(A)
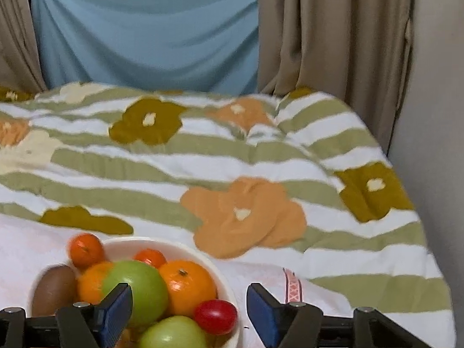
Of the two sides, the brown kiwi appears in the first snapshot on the left.
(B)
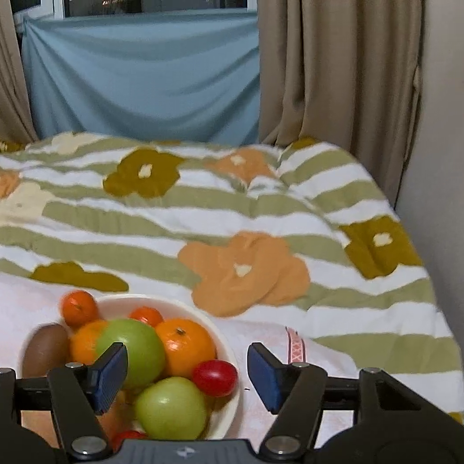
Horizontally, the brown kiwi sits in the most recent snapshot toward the left.
